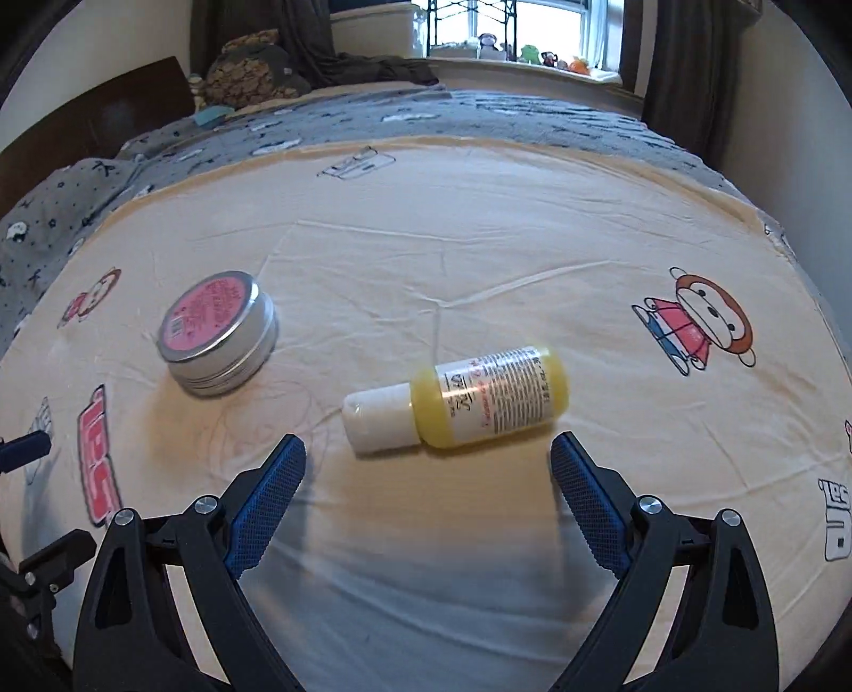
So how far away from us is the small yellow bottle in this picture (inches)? 4.3 inches
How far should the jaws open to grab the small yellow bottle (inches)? 1.1 inches
